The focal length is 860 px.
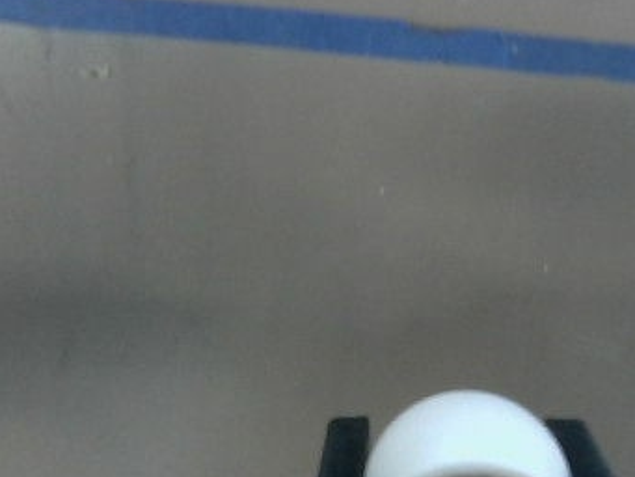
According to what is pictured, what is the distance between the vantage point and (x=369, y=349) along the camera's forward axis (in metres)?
0.241

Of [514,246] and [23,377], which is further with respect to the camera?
[23,377]

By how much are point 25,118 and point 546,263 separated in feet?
0.470

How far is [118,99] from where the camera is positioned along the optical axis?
229 millimetres

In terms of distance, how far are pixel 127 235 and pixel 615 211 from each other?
132 millimetres

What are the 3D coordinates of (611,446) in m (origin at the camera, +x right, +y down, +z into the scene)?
(0.085, 0.060, 0.243)

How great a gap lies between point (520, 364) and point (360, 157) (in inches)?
2.90

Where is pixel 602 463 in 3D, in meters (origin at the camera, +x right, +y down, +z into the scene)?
(0.044, 0.035, 0.128)

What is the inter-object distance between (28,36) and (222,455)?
0.125m

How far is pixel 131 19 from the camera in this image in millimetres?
224

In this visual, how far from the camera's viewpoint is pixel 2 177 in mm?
237

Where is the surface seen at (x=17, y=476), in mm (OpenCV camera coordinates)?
(-88, 70, 259)

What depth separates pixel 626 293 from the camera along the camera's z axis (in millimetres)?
231

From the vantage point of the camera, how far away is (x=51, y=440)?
0.255 meters

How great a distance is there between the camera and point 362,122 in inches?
8.89

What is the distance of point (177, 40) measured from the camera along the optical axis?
225mm

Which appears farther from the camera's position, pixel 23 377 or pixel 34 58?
pixel 23 377

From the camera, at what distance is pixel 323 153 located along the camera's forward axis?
229 millimetres

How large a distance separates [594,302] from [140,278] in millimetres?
125

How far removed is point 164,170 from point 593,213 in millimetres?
115
